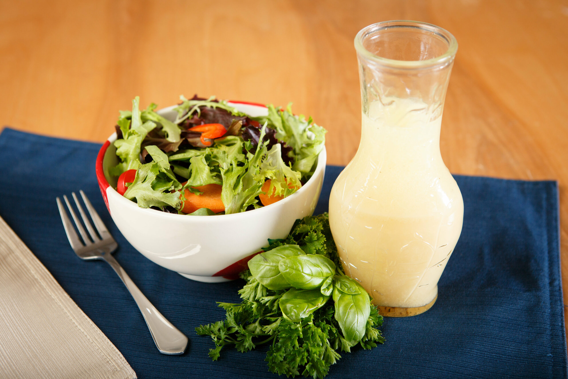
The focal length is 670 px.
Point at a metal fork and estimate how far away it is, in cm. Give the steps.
Pixel: (104, 253)
Opposite edges: (58, 198), (180, 353)
Size in the image = √((180 - 58)² + (353 - 198)²) = 197 px
True size ≈ 14.3 cm
Distance = focal length × true size / size in the image = 670 × 14.3 / 197 = 48.6 cm
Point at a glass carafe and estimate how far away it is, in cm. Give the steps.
Pixel: (400, 171)
Opposite edges: (393, 314), (404, 21)
Size in the image = √((404 - 393)² + (314 - 21)²) = 293 px
True size ≈ 18.5 cm
Distance = focal length × true size / size in the image = 670 × 18.5 / 293 = 42.3 cm
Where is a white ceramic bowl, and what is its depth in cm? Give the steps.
Pixel: (205, 233)
Opposite edges: (113, 219), (312, 212)
Size in the image = √((312 - 113)² + (219 - 212)²) = 199 px
True size ≈ 13.5 cm
Distance = focal length × true size / size in the image = 670 × 13.5 / 199 = 45.5 cm
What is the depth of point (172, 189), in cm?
45.5
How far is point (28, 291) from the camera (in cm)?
48.0
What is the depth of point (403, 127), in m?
0.41
